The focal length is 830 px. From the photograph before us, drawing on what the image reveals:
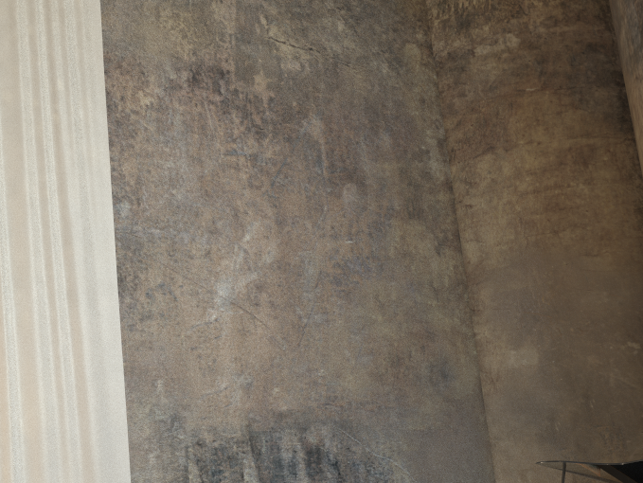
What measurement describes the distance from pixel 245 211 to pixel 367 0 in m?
3.27

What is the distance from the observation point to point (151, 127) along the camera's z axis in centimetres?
760

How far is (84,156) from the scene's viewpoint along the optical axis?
6.99 m

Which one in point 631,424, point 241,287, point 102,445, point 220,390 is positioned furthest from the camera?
point 631,424

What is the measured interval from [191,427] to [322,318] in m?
1.74

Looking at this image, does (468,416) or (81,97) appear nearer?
(81,97)

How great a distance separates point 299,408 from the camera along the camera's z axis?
289 inches

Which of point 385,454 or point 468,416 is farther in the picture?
point 468,416

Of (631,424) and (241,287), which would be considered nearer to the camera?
(241,287)

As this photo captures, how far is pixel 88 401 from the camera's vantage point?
619 cm

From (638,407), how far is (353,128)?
410cm

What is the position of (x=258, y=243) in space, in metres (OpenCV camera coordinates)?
(-0.58, 0.03, 7.76)

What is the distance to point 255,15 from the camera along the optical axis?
8.74 metres

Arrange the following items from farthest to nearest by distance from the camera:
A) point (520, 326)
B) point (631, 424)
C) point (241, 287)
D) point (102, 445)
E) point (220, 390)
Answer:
point (520, 326)
point (631, 424)
point (241, 287)
point (220, 390)
point (102, 445)

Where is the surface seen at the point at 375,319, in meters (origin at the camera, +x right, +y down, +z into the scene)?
(0.53, 0.77, 8.20)

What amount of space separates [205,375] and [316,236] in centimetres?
191

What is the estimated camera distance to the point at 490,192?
9.24m

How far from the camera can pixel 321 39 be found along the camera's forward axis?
30.0ft

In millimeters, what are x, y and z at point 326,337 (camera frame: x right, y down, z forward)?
(42, 897, 7796)

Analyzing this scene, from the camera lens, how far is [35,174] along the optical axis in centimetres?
670

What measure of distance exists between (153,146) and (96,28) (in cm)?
104

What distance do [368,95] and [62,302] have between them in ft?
14.0

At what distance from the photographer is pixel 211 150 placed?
25.8 ft
